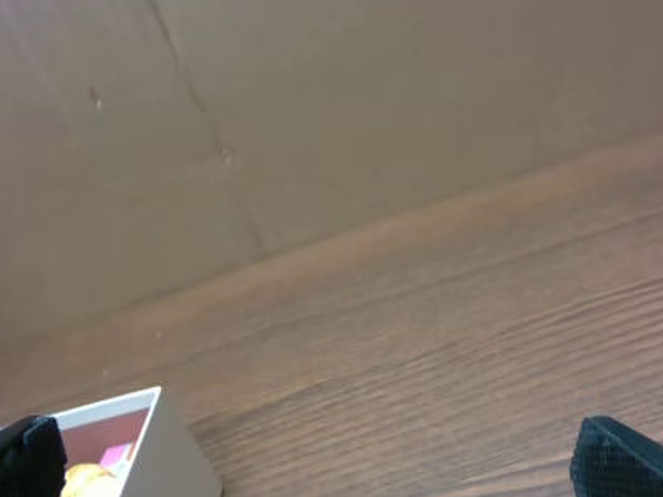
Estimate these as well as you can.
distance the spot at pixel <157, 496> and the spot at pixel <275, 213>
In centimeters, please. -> About 39.3 centimetres
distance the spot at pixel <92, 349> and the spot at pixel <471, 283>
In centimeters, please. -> About 42.1 centimetres
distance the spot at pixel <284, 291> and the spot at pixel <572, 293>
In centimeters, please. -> About 27.6 centimetres
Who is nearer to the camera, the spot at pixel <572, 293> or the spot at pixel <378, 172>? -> The spot at pixel <572, 293>
